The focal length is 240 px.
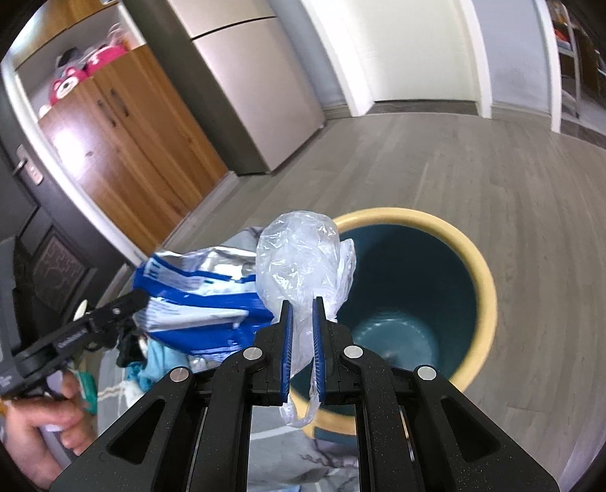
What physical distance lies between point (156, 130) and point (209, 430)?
110.4 cm

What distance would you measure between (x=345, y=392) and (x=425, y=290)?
0.322 metres

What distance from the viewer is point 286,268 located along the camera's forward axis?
0.137 metres

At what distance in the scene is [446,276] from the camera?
10.30 inches

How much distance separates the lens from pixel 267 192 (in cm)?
100.7

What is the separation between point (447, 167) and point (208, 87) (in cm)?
98.2

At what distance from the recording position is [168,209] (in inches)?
36.68

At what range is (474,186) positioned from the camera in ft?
1.893

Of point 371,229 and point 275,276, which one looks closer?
point 275,276

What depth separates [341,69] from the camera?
1037 millimetres

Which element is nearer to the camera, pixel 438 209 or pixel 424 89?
pixel 438 209

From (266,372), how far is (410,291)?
0.354m

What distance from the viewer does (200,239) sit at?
3.247 ft

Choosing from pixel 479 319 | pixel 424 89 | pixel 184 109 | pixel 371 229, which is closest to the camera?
pixel 479 319

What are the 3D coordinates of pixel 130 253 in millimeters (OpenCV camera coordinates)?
(-982, 40, 1102)

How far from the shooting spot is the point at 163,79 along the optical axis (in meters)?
0.734

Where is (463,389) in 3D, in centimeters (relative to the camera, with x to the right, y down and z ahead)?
(12.4, 11.1, 12.9)

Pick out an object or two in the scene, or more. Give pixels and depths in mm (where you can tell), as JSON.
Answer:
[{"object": "round bin", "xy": [486, 287], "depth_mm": 171}, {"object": "clear plastic bag", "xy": [303, 256]}]
